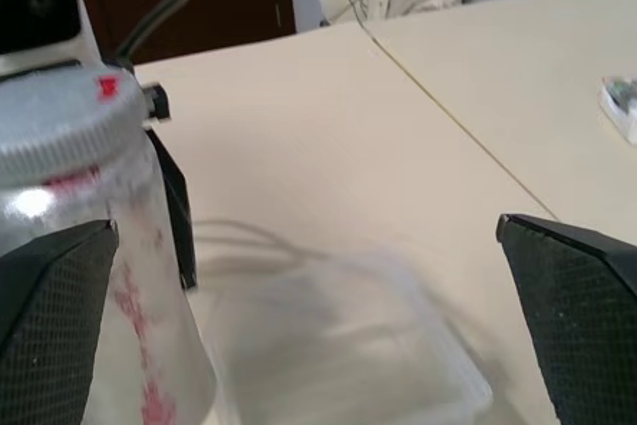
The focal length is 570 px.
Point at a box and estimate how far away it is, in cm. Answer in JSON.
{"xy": [339, 376], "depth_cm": 28.0}
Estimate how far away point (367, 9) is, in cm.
125.0
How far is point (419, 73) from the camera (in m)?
0.573
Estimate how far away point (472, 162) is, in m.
0.428
